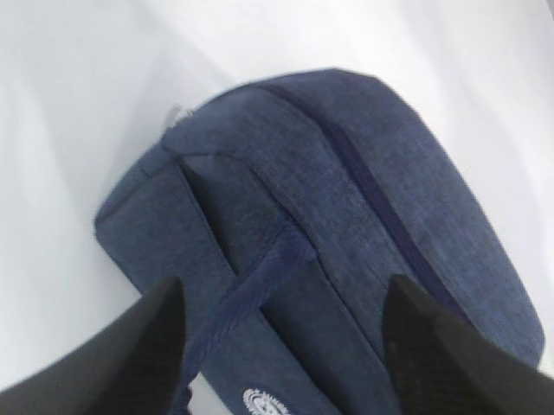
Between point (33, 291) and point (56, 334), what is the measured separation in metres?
0.030

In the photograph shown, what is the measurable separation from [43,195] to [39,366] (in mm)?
105

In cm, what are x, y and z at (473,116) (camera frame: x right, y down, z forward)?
(24.3, -9.5, 52.9)

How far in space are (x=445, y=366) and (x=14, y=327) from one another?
26.5 centimetres

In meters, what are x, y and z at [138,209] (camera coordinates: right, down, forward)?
(-0.070, 0.008, 0.215)

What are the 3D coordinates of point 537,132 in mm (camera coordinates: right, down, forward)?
(361, -84, 596)

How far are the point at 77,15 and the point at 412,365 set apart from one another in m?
0.322

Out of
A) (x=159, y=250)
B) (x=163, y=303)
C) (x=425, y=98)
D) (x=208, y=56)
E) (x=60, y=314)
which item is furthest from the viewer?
(x=425, y=98)

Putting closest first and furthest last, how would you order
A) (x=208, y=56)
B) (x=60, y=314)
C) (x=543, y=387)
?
(x=543, y=387) → (x=60, y=314) → (x=208, y=56)

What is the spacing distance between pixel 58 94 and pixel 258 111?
0.627 feet

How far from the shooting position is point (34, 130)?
28.3cm

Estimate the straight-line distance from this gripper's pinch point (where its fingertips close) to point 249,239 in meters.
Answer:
0.058

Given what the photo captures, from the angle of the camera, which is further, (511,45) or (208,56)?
(511,45)

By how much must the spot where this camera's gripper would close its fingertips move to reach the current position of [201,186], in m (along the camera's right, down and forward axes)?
(-0.034, -0.038, 0.058)

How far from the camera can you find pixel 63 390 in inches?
2.63

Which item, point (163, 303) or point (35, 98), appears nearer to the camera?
point (163, 303)

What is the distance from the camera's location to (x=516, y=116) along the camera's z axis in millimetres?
578

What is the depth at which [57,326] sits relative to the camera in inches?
10.61

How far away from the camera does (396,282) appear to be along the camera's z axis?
114 millimetres

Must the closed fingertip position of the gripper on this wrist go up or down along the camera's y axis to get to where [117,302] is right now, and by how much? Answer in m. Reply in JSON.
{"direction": "down", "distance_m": 0.038}

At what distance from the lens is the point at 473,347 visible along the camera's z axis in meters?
0.083

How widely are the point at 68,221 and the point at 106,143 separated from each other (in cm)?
6.0

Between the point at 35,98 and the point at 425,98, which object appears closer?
the point at 35,98

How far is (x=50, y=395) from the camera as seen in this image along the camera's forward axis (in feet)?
0.213

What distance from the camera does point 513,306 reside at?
0.201 metres

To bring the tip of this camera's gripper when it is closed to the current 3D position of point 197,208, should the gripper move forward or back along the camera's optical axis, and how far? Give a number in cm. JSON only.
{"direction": "forward", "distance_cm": 6.4}

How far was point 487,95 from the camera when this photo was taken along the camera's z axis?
554mm
